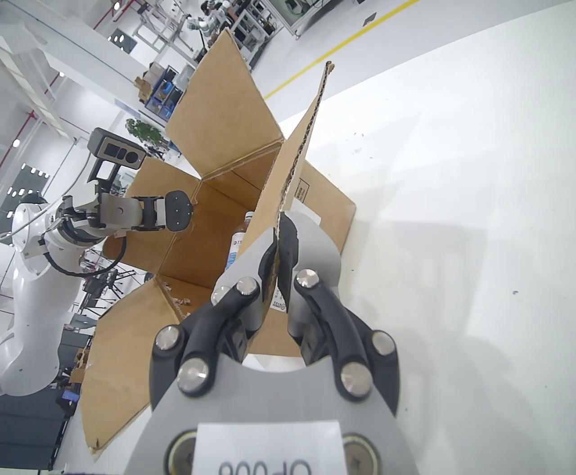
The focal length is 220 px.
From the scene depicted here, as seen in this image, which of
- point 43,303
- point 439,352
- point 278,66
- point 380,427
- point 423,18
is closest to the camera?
point 380,427

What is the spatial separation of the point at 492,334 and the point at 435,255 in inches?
3.43

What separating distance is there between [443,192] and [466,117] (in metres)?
0.111

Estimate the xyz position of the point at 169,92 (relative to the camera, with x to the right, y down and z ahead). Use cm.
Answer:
(-263.5, -341.7, 516.3)

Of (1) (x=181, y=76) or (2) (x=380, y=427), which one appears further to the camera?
(1) (x=181, y=76)

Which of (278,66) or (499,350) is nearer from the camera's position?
(499,350)

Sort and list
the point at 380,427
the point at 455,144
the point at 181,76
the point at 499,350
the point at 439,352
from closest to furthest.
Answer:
the point at 380,427 < the point at 499,350 < the point at 439,352 < the point at 455,144 < the point at 181,76

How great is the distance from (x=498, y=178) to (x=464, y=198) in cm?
3.7

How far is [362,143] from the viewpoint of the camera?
0.381 metres

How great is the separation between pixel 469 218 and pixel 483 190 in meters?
0.035

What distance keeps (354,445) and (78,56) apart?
7.185 meters

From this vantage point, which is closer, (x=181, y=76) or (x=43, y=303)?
(x=43, y=303)

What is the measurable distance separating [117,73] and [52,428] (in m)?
7.201

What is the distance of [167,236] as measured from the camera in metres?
0.394

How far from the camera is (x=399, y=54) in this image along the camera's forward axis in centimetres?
130.2

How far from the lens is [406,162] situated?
0.988 ft

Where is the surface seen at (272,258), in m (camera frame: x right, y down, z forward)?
(-0.003, 0.014, 0.110)

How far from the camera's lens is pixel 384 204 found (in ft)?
0.990

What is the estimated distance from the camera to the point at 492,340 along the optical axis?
16.8 cm

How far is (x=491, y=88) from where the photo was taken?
0.797 feet

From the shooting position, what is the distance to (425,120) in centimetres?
30.1

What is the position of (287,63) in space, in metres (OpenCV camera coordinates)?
(0.137, -2.374, 2.943)

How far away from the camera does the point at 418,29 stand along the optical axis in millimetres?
1264
